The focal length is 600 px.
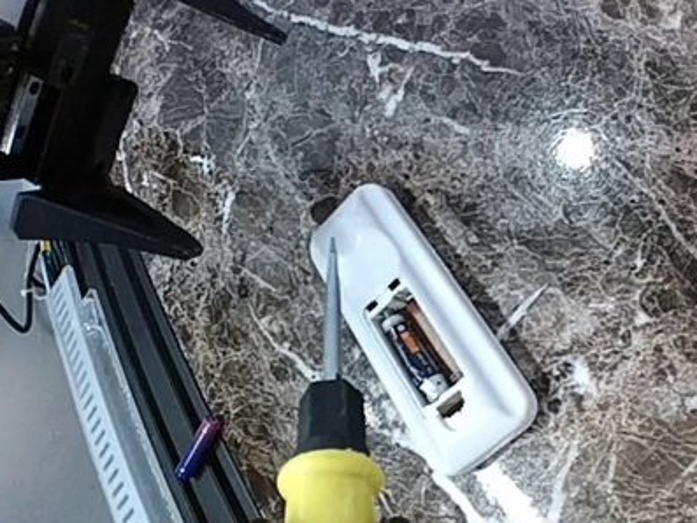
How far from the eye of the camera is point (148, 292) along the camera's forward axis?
39.5 centimetres

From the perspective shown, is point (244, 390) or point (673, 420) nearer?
point (673, 420)

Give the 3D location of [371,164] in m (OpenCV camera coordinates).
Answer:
(0.011, -0.048, 0.296)

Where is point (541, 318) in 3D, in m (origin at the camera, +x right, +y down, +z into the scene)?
(0.075, 0.022, 0.226)

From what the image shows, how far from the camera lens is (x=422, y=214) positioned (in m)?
0.271

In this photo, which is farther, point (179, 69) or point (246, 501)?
point (179, 69)

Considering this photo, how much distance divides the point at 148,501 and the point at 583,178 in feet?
1.022

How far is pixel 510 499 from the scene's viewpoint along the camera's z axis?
0.216 meters

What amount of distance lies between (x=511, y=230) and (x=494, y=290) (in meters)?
0.026

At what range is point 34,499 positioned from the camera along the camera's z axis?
17.57 inches

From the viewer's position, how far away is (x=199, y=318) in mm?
356

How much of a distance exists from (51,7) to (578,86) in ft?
0.712

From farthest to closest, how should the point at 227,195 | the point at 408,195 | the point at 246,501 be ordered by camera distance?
the point at 227,195 > the point at 246,501 > the point at 408,195

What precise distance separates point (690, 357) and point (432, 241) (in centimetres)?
12.2

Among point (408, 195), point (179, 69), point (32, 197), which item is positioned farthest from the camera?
point (179, 69)

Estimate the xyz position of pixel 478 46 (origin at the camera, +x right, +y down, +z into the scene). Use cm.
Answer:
(6.2, -10.2, 27.0)

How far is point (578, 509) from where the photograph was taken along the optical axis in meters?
0.199

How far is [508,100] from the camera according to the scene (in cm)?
25.4

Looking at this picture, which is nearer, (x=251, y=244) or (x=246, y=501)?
(x=246, y=501)

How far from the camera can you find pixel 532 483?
8.37 inches

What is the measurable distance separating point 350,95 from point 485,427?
0.189 metres

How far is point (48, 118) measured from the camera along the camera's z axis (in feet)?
0.761

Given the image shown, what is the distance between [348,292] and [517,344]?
3.03 inches
